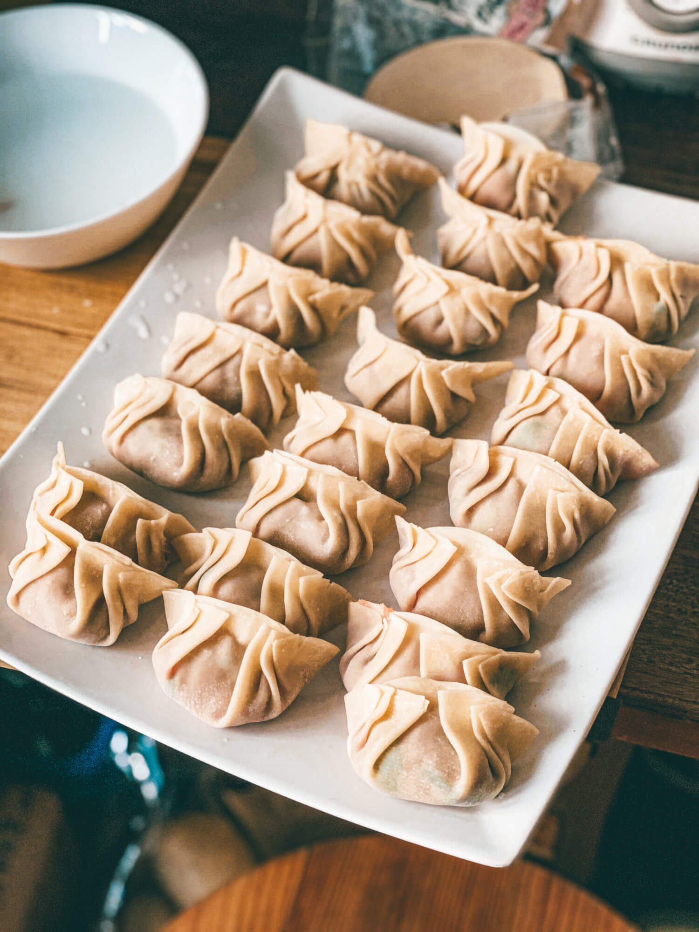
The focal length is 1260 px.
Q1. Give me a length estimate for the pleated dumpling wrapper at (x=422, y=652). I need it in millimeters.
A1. 72 mm

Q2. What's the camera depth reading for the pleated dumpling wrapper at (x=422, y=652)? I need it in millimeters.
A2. 494 mm

